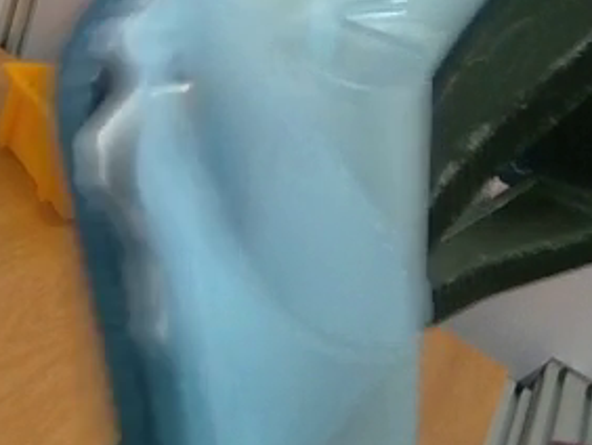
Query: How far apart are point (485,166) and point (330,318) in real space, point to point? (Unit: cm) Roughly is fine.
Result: Roughly 3 centimeters.
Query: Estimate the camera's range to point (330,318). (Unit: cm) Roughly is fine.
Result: Roughly 9 centimeters.
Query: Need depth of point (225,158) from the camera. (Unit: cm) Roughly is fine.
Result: Roughly 8 centimeters.
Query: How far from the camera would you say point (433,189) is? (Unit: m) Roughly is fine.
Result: Roughly 0.11 meters.
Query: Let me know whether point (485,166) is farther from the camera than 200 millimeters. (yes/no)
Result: No.
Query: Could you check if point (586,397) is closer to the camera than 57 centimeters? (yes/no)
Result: No.
